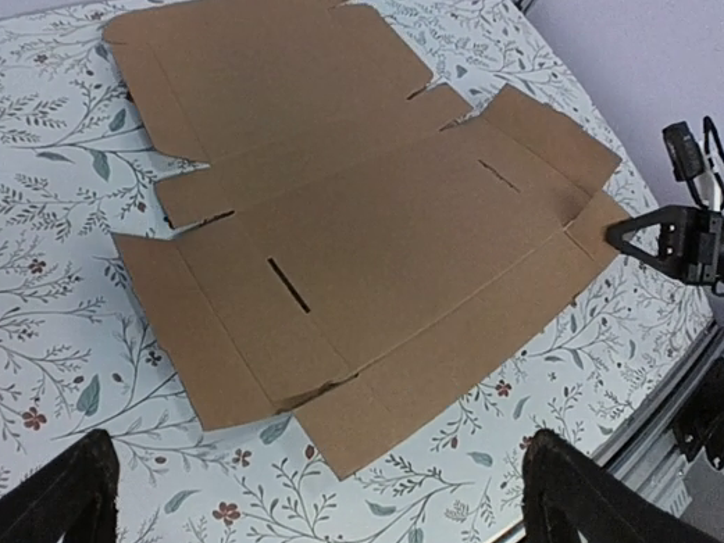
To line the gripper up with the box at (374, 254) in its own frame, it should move 1.8 inches right and 4.4 inches down.
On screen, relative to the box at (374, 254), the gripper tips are lower.
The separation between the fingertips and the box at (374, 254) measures 12.7 inches.
